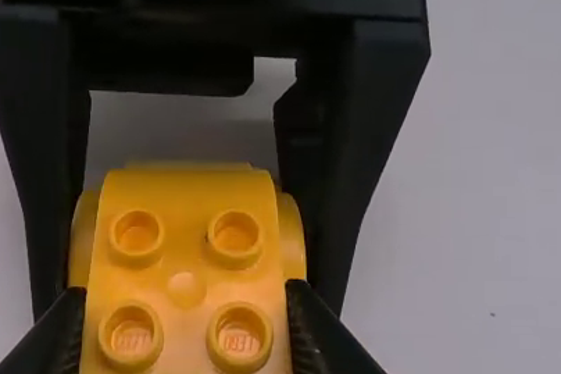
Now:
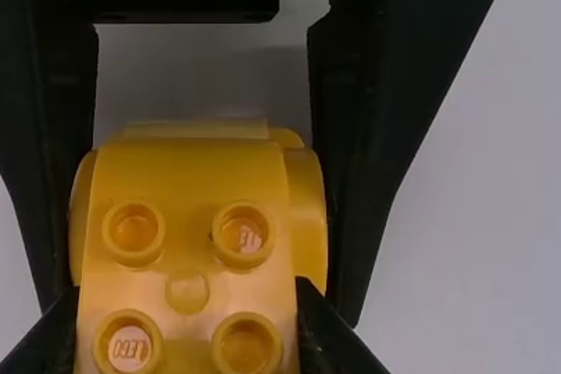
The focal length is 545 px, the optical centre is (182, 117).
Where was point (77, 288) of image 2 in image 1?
on the gripper
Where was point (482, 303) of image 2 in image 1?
[420, 361]
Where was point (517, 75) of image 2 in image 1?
[436, 175]
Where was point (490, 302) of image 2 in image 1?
[426, 360]
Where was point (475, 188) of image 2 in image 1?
[408, 264]
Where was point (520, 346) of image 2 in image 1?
out of view
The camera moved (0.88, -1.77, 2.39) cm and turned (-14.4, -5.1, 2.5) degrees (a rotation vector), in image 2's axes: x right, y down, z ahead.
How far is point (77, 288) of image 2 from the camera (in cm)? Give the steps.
Match in image 1: it moves with the camera, so can't triangulate
Depth ~ 8.7 cm
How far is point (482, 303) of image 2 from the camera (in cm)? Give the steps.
Match in image 1: (420, 361)
Lens distortion: small
Corrected for the turn = (420, 361) rotated by (14.4, 5.1, -2.5) degrees = (467, 206)
Shift in y = 206 - 303 = -97 px
Pixels from centre = 206 - 117 = 89 px
Depth = (focal length * move down - pixels from centre * move ahead) / shift = (545 * (-1.77) - 89 * 2.39) / (-97) = (-964.65 - 212.71) / (-97) = -1177.36 / (-97) = 12.1 cm
